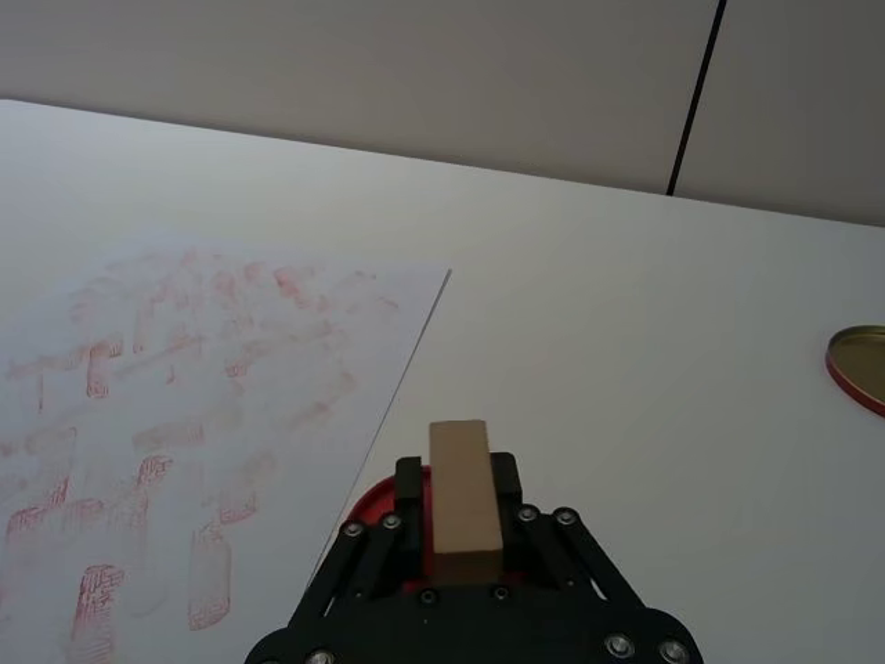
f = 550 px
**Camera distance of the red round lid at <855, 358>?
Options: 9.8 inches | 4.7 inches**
9.8 inches

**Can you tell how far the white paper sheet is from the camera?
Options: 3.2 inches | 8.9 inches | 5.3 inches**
8.9 inches

